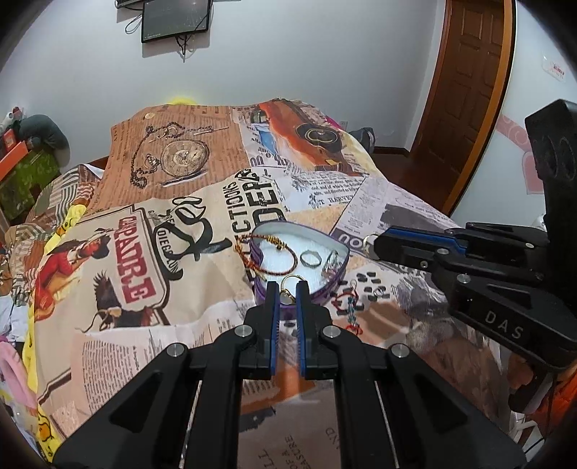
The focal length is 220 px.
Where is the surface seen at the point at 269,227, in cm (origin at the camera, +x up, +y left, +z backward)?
(0.6, 2.1, -23.5)

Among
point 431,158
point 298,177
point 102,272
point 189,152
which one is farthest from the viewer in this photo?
point 431,158

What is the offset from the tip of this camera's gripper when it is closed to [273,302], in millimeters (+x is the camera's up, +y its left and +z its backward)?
(2, 7, 31)

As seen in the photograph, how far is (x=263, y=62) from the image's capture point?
3.552 ft

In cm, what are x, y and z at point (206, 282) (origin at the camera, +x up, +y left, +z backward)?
(-4.9, 8.2, -20.6)

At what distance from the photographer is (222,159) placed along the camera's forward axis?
0.488m

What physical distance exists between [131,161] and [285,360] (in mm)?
571

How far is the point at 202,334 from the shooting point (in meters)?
0.166

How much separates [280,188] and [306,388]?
0.260 meters

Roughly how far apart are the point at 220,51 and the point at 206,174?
1.078 meters

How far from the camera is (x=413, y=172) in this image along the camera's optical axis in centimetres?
180.2

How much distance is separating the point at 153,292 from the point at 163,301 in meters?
0.019

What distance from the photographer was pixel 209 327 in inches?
6.49

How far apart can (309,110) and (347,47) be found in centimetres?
100.5

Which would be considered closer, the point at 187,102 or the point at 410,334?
the point at 410,334

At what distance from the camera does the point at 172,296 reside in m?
0.200

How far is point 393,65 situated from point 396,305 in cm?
195.6

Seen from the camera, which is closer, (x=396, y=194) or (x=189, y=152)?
(x=396, y=194)

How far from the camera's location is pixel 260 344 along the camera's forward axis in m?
0.075

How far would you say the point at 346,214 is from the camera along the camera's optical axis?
309 mm

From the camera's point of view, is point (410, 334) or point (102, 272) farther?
point (102, 272)

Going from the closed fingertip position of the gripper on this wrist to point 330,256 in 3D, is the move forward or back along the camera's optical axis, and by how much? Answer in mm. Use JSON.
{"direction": "forward", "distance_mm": 84}

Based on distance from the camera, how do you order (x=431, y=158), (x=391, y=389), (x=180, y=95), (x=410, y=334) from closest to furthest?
(x=391, y=389)
(x=410, y=334)
(x=180, y=95)
(x=431, y=158)

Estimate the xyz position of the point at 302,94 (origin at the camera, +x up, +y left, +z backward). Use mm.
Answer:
(967, -90, -1331)

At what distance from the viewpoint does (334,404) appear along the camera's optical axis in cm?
12.0

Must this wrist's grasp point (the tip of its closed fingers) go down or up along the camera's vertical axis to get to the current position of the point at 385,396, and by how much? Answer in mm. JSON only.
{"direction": "down", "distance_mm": 21}

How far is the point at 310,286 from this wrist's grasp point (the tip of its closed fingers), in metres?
0.061
